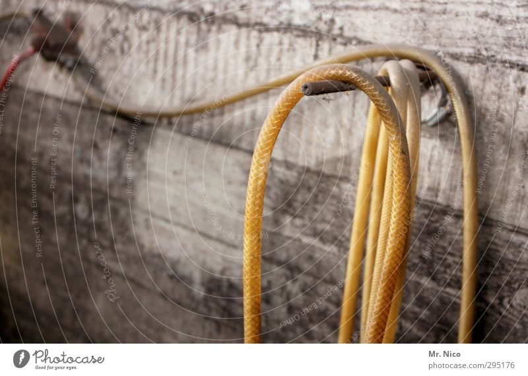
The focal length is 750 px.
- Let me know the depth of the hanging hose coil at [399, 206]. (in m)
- 0.791 m
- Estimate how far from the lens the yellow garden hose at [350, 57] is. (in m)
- 0.916 m
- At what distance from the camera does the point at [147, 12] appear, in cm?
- 108.8 cm
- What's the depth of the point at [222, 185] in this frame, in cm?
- 114.1 cm
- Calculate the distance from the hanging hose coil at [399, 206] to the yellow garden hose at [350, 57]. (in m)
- 0.221 m
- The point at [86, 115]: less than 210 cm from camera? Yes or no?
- yes
